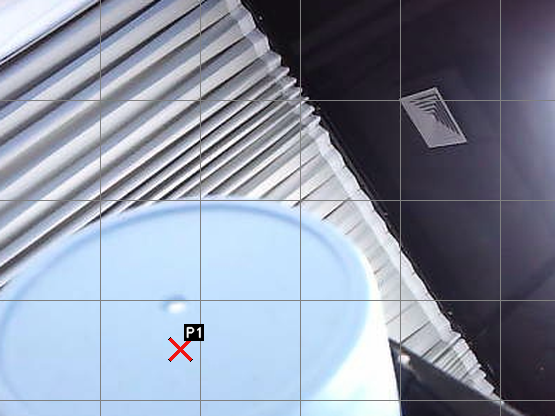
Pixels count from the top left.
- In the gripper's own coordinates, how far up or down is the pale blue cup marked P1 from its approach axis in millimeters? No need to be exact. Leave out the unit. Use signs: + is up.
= 25
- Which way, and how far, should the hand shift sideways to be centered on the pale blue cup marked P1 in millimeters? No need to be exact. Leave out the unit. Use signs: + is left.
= 5
